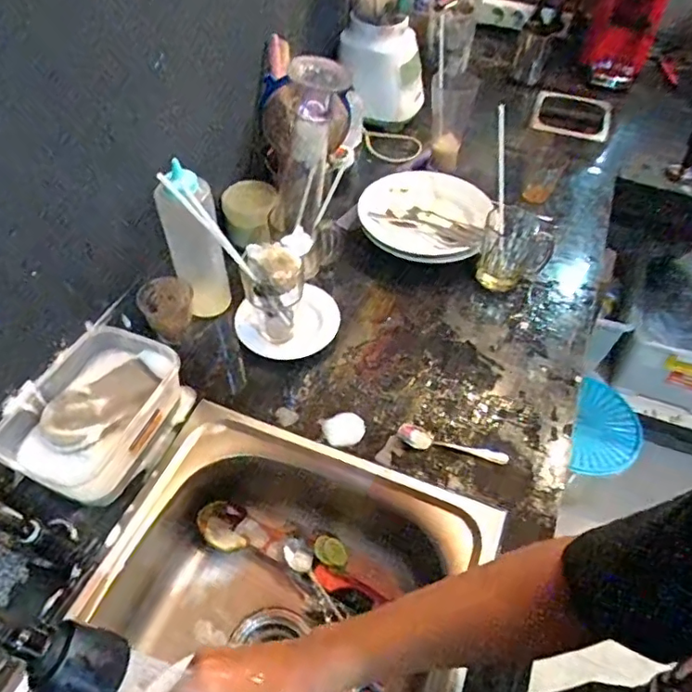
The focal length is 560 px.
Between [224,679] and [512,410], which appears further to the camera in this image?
[512,410]

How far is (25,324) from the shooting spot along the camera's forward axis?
0.65 meters

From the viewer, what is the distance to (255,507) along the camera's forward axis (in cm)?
75.3

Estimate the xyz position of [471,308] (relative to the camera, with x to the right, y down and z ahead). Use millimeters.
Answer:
(196, -59, 872)

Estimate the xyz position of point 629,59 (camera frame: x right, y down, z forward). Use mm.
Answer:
(670, -676, 1320)

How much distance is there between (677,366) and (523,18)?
3.209ft

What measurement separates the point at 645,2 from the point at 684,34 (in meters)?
0.13

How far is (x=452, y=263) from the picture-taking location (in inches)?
34.79

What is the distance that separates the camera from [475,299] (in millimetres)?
882

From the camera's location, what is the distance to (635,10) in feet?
4.26

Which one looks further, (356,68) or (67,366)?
(356,68)

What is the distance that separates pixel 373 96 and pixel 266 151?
42.8 centimetres

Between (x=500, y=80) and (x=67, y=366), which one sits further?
(x=500, y=80)

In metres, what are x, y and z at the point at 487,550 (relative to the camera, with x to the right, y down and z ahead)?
(0.159, 0.229, 0.627)

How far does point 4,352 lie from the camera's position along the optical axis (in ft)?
2.05

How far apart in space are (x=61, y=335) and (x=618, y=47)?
132.2 centimetres

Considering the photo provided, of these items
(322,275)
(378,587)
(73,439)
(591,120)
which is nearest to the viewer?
(73,439)

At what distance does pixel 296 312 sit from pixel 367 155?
487mm

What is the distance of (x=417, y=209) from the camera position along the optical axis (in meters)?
0.98

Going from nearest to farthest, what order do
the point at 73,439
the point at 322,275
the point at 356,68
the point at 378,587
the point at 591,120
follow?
the point at 73,439 → the point at 378,587 → the point at 322,275 → the point at 356,68 → the point at 591,120

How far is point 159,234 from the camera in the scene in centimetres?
74.9

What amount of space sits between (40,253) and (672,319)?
1.49 meters

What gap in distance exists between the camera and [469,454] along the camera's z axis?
2.275 feet
